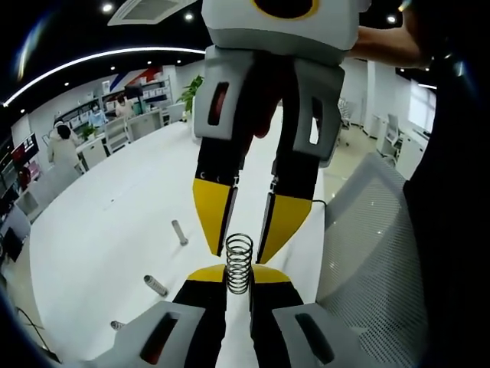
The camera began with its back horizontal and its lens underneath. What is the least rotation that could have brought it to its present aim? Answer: around 55°
